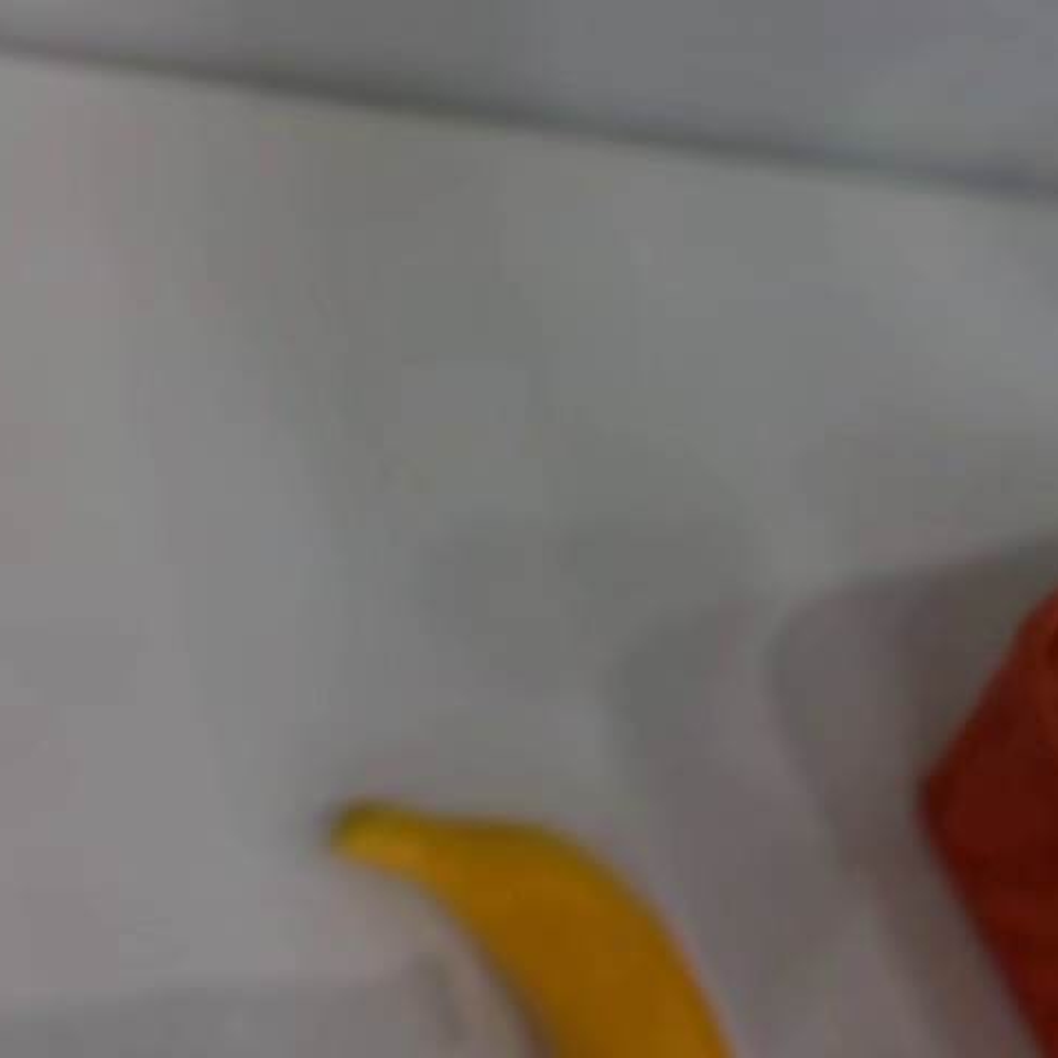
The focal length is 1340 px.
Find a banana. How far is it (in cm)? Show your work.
Location: (554, 926)
Edge pixels: (498, 974), (602, 866)
Size in pixels = sqrt((602 - 498)^2 + (974 - 866)^2) = 150 px
Real size ≈ 3.9 cm
Distance from the camera = focal length * real size / size in pixels = 1340 * 3.9 / 150 = 34.8 cm
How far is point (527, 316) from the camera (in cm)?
47.1
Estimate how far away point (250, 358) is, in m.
0.41
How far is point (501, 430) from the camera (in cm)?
44.0
